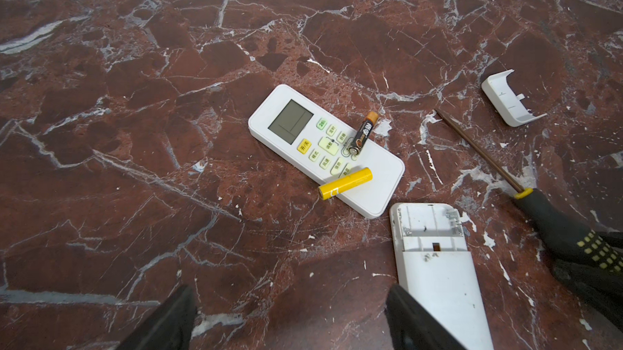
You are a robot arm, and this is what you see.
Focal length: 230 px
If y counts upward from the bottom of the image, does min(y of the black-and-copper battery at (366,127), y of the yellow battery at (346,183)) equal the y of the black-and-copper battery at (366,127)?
no
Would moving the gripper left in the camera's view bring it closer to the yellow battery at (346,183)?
no
